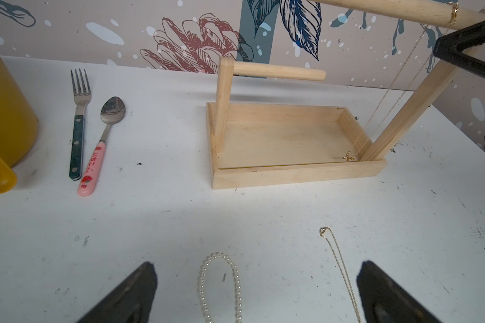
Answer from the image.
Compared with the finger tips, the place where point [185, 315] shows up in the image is lower.
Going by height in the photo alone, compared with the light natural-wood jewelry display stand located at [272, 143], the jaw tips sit lower.
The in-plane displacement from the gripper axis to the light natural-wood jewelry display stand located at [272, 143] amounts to 3.2 centimetres right and 7.6 centimetres down.
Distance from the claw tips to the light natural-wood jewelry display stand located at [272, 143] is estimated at 30.5 centimetres.
